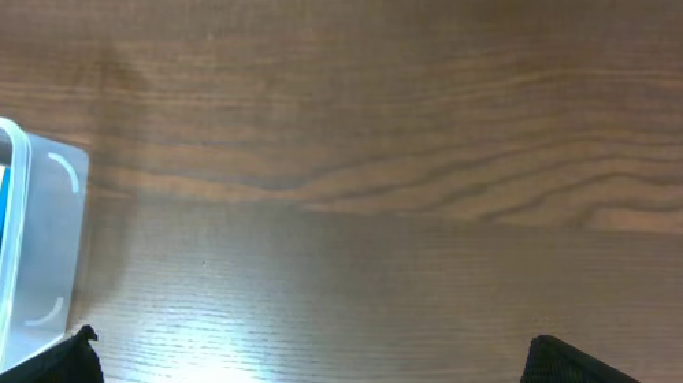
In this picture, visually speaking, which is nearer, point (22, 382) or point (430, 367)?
point (22, 382)

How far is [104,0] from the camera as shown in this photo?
1.177 ft

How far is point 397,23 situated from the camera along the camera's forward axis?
14.07 inches

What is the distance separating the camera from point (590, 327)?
0.352 metres

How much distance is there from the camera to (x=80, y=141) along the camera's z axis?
1.172ft

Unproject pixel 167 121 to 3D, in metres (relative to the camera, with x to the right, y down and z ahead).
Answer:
(-0.143, -0.058, 0.357)

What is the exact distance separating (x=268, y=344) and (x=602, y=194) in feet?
0.937

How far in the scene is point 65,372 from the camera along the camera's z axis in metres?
0.079

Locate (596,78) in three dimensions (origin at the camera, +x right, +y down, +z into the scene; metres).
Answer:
(0.193, -0.086, 0.356)

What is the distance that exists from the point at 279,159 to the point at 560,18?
0.791ft

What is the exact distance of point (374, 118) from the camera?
0.356 m

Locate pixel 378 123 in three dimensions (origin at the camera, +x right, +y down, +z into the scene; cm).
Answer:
(2.8, -5.3, 35.6)

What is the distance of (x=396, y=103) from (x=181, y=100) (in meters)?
0.173

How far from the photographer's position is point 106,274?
35.5cm

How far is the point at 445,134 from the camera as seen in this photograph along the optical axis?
0.356m

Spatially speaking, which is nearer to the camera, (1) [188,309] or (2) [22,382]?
(2) [22,382]

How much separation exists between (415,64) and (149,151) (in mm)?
225

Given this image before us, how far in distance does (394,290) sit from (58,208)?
264 mm

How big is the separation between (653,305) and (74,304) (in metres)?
0.464

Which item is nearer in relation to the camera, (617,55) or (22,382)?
(22,382)

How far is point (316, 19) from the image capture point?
0.358 m
